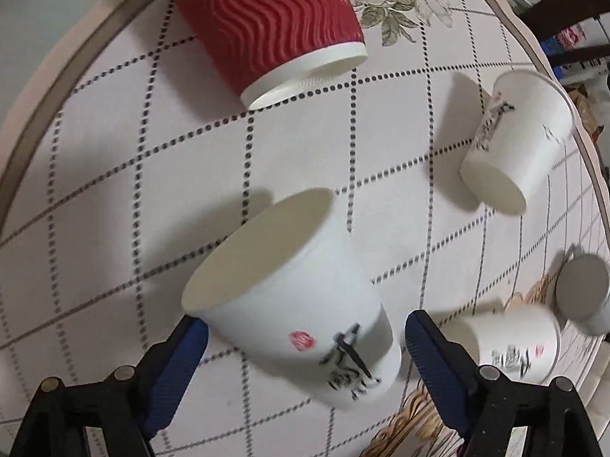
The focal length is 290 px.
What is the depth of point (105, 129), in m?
0.118
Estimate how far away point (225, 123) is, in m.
0.135
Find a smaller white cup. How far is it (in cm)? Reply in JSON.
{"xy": [520, 340], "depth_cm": 14.1}
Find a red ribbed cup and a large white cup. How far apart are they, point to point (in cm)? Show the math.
Red ribbed cup: pixel (267, 42), depth ≈ 8.6 cm
Large white cup: pixel (285, 291), depth ≈ 8.3 cm
Difference in the image plane ≈ 8.3 cm
Depth difference = 8.6 - 8.3 = 0.3 cm
Distance = sqrt(difference in the image plane^2 + depth difference^2) = sqrt(8.3^2 + 0.3^2) = 8.3 cm
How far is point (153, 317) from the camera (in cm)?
13.3
